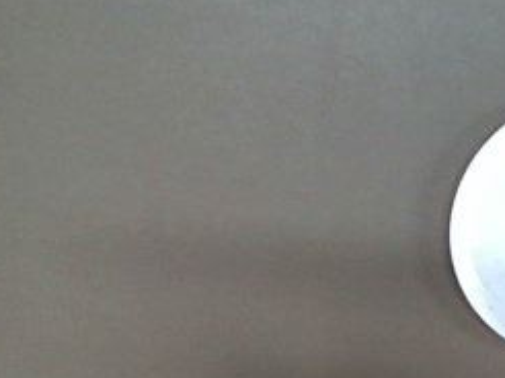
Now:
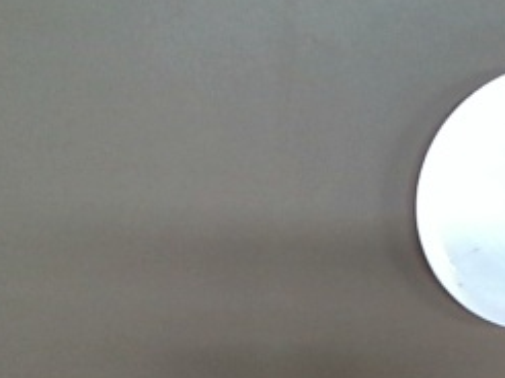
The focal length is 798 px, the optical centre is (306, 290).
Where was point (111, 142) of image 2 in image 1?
[156, 152]
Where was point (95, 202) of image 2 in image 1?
[138, 209]
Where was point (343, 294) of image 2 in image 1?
[374, 311]
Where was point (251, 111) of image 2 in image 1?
[293, 128]
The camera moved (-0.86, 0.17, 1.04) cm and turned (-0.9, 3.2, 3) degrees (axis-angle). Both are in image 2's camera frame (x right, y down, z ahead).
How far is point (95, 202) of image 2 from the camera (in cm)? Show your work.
In image 1: (138, 209)
Lens distortion: small
Corrected for the turn = (138, 209) rotated by (0.9, -3.2, -3) degrees = (86, 205)
Disparity in x = 86 - 95 = -9 px, too small to triangulate
Depth by eye ~ 56.0 cm
